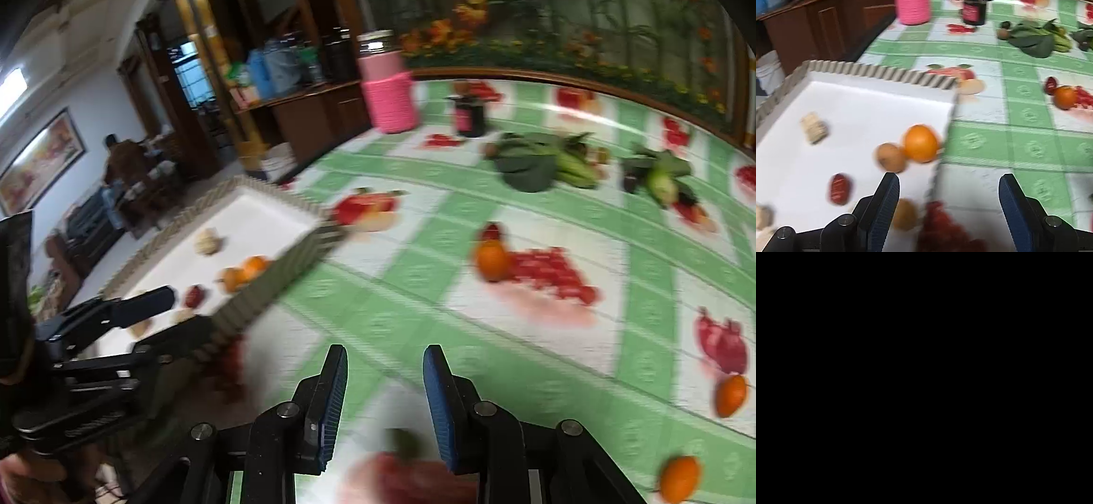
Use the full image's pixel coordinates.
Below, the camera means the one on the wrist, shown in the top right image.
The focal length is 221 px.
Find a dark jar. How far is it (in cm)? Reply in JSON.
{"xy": [975, 10], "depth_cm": 43.4}
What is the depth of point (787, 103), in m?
0.240
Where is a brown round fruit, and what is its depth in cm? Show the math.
Pixel: (889, 157)
Edges: (884, 143), (896, 173)
Span in the image = √((896 - 884)² + (173 - 143)²) = 32 px
Real span ≈ 2.8 cm
Depth = focal length · real span / span in the image = 221 · 2.8 / 32 = 19.3 cm
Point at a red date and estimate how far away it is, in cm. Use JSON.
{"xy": [839, 189], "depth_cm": 16.5}
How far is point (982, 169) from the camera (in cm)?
20.7
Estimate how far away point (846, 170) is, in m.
0.193
